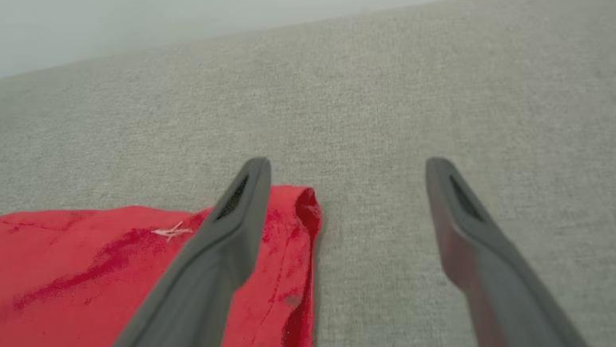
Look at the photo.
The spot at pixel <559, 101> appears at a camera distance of 22.0cm.
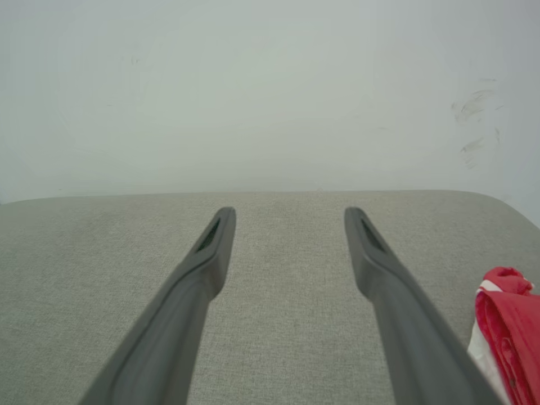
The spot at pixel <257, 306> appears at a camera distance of 29.7cm.
